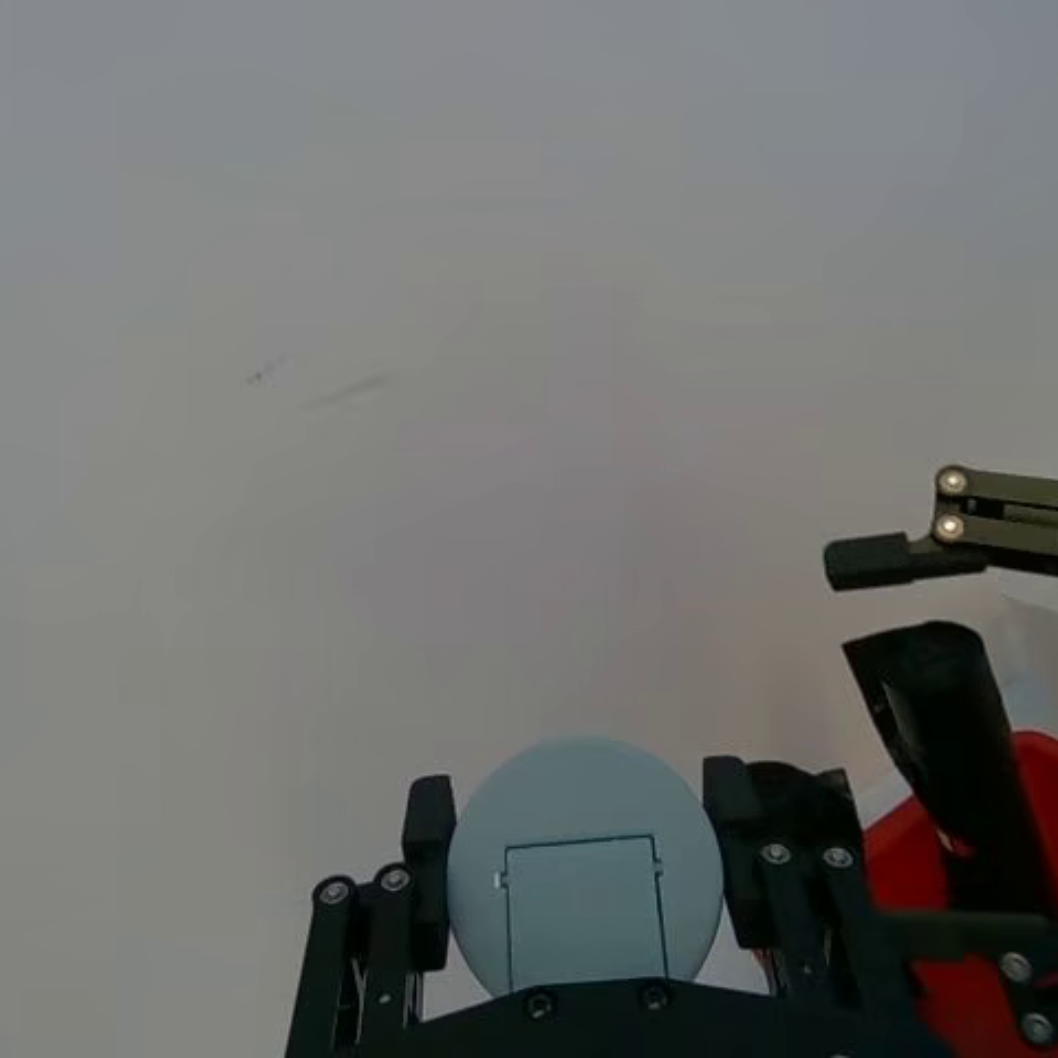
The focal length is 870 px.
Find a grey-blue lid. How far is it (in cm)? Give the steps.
Pixel: (585, 867)
Opposite edges: (447, 874), (717, 852)
Size in the image = sqrt((717 - 447)**2 + (874 - 852)**2) = 271 px
Real size ~ 5.1 cm
Depth = focal length * real size / size in the image = 870 * 5.1 / 271 = 16.4 cm
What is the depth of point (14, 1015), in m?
0.38
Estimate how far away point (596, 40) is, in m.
0.39
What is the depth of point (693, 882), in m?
0.16
